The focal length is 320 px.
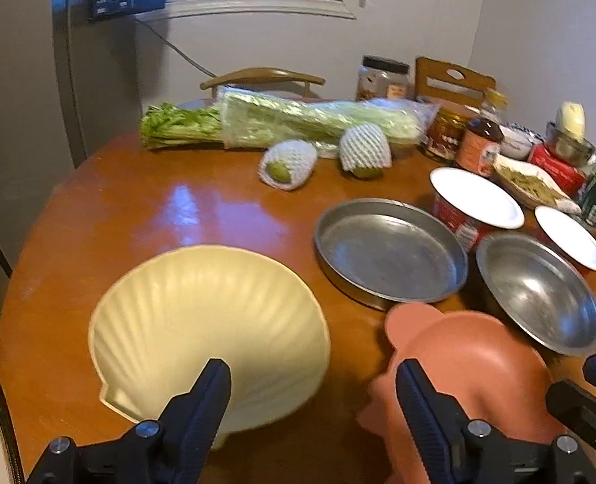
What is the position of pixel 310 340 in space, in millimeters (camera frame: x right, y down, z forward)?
(8, 61, 192)

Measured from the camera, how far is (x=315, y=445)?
0.155 m

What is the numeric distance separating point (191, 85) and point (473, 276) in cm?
135.5

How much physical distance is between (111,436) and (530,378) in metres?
0.283

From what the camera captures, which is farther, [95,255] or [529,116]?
[529,116]

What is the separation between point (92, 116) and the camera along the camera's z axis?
30.80 inches

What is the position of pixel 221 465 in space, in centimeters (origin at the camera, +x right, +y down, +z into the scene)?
(-4.5, 12.0, 14.1)

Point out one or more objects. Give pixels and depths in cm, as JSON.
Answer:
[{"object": "shell bowl", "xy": [210, 328], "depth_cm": 20.6}]

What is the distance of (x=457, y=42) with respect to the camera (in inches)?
48.45

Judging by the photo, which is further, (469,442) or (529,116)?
(529,116)

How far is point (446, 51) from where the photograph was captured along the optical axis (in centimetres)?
126.3

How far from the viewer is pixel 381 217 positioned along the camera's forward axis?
32.5 centimetres

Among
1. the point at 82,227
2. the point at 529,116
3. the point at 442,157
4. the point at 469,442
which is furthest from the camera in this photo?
the point at 529,116

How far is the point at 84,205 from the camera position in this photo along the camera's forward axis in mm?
326

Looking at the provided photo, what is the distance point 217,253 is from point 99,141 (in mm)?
902

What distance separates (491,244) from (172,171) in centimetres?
37.2

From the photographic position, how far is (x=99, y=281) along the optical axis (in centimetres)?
23.8

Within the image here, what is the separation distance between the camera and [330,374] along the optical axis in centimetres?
19.3
